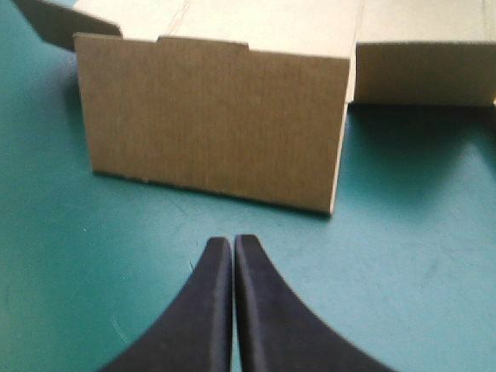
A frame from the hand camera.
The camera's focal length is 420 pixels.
- Figure out the distance from the fingertips to the teal-green cover at (33, 281). (in m)
= 0.17
